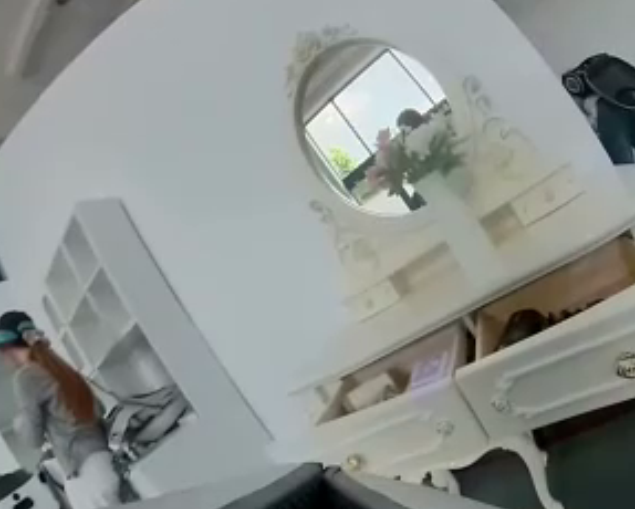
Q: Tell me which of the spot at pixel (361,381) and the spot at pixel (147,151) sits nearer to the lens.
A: the spot at pixel (361,381)
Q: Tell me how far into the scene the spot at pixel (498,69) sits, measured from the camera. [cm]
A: 79.4 cm
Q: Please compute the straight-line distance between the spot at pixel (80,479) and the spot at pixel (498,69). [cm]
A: 193.6 cm
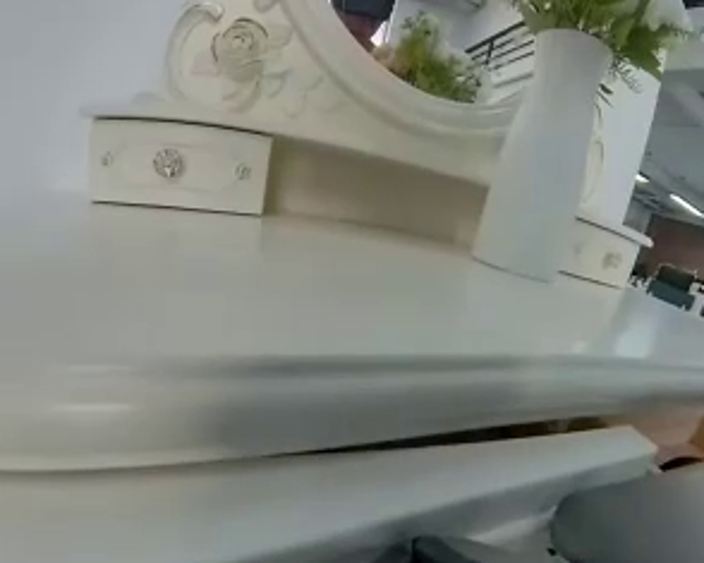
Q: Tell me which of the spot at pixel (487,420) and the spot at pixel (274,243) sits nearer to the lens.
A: the spot at pixel (487,420)
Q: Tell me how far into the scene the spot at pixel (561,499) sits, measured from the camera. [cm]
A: 10.7 cm
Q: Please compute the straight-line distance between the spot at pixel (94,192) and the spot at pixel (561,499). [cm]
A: 41.4 cm
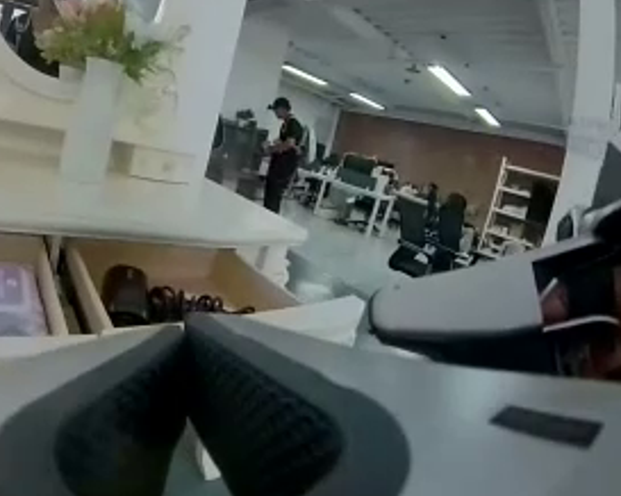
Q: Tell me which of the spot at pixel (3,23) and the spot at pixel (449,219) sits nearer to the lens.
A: the spot at pixel (3,23)
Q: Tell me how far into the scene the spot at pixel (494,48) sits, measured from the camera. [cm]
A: 361.6 cm
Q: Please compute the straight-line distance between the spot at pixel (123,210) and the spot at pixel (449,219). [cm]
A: 361.8 cm
